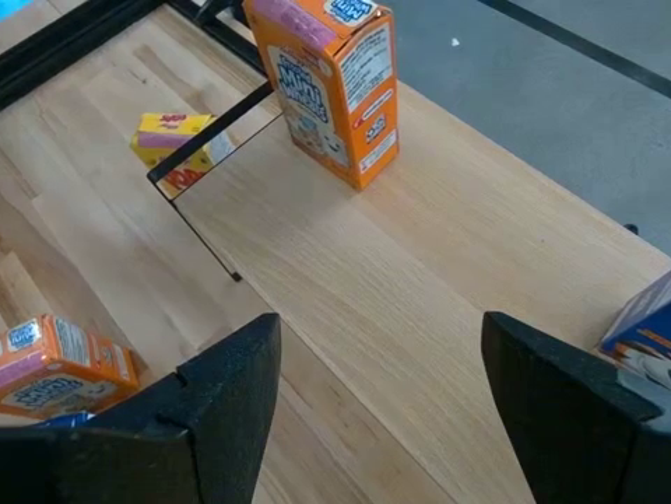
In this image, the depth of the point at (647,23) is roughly 170.9 centimetres.
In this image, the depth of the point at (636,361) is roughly 22.0 centimetres.
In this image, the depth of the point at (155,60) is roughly 63.5 centimetres.
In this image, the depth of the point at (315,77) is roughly 24.3 centimetres.
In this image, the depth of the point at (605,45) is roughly 168.5 centimetres.
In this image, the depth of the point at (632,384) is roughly 6.7 centimetres.
